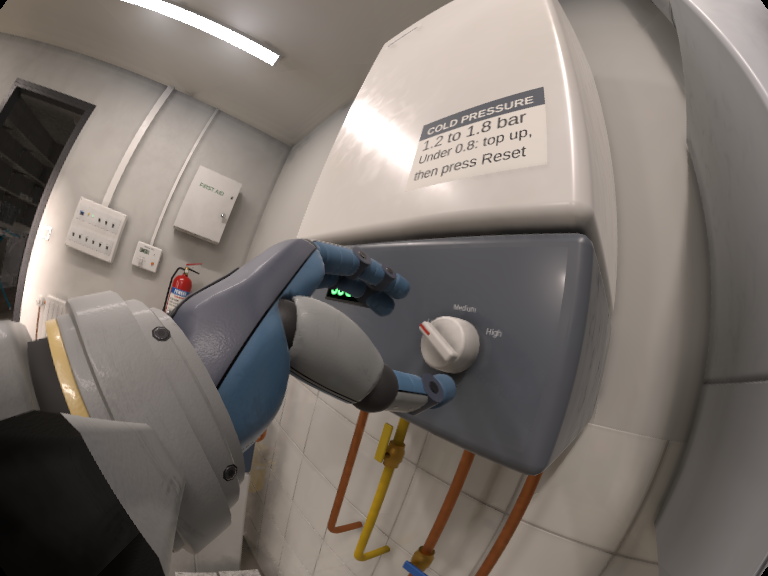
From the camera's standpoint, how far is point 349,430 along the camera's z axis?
65.2cm

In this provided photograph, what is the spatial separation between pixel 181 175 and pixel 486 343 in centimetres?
224.6

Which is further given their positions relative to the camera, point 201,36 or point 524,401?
point 201,36

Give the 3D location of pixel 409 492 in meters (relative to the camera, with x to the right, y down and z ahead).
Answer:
(0.051, 0.411, 0.472)

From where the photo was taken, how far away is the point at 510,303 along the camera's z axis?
6.39 inches

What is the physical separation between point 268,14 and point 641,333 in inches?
69.32

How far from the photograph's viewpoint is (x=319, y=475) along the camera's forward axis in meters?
0.680

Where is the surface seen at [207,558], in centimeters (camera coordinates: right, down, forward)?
(-67.0, 102.7, 57.9)

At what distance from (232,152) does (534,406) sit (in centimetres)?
238.3

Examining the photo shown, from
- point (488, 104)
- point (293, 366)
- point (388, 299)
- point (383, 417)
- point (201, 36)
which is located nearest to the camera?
point (293, 366)

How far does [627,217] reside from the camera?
0.331 m

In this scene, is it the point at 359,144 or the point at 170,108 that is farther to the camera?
the point at 170,108

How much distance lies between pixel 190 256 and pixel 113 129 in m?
1.209

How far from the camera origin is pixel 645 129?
1.015ft

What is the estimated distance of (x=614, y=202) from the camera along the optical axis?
30.6 cm

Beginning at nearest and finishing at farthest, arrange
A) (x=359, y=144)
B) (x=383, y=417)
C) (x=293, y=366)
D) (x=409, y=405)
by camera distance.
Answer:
(x=293, y=366)
(x=409, y=405)
(x=359, y=144)
(x=383, y=417)

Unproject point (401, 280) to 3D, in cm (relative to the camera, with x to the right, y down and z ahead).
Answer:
(1.0, -0.4, 16.8)

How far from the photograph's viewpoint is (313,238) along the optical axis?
1.290 ft

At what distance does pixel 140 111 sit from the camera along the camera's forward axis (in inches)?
49.97

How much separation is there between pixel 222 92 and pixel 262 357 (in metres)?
2.295

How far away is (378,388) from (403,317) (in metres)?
0.137

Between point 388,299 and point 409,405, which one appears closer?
point 409,405

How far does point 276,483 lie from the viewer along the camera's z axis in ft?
2.734
